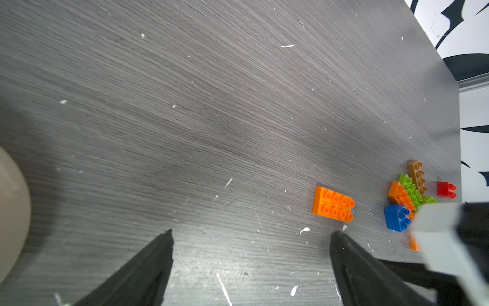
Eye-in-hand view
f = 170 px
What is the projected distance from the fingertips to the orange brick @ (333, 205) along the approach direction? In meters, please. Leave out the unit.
0.102
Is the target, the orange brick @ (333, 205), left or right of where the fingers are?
right
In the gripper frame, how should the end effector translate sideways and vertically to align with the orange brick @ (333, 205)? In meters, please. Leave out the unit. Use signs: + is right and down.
0.112, 0.073
